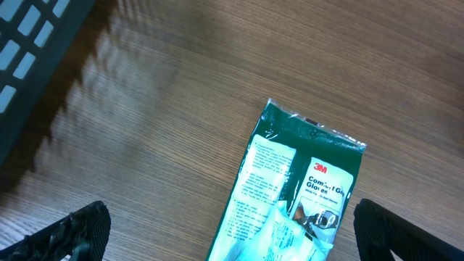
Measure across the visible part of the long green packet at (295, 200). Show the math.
Actual size ~ 12.9 cm
Edge pixels: (236, 178), (342, 217)
Size in the image = sqrt((342 - 236)**2 + (217 - 178)**2) = 113 px
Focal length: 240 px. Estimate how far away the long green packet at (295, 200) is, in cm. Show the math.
Depth = focal length * actual size / size in the image = 240 * 12.9 / 113 = 27.4 cm
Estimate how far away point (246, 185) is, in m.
0.259
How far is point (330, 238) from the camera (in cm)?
25.8
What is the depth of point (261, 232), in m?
0.245
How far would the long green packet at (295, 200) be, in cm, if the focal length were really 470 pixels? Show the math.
Depth = focal length * actual size / size in the image = 470 * 12.9 / 113 = 53.7 cm
